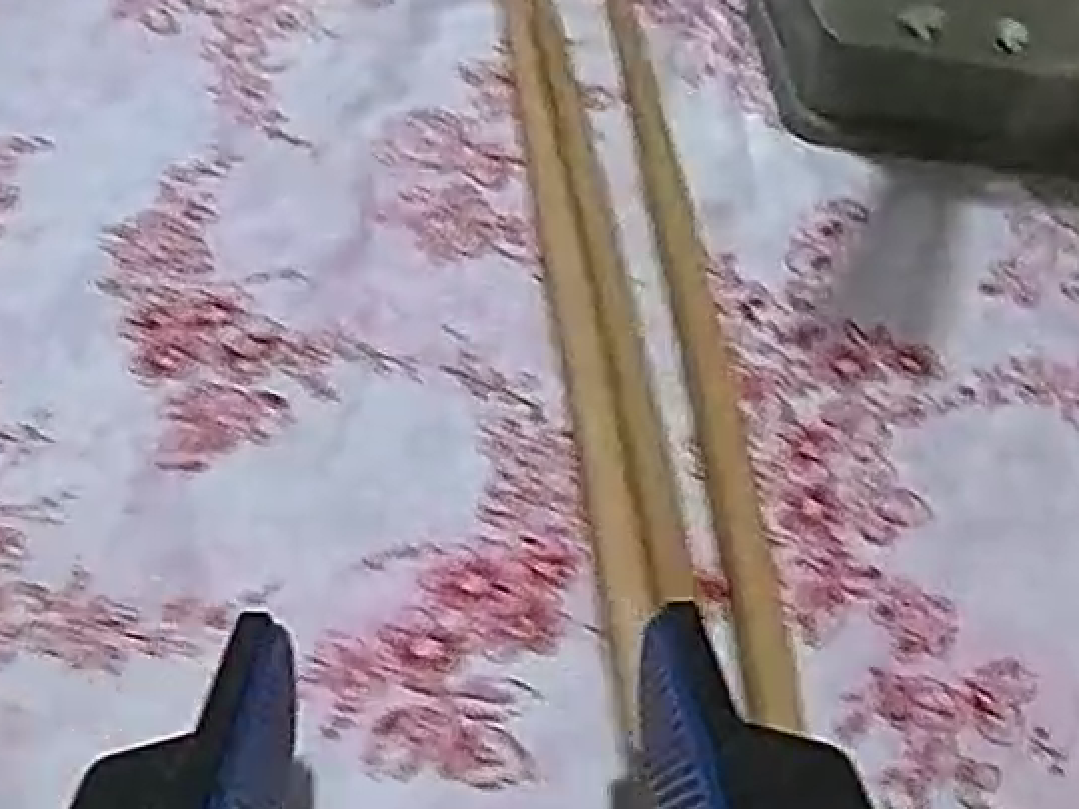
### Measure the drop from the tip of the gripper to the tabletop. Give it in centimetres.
2.4 cm

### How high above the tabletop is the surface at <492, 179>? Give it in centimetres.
0.0 cm

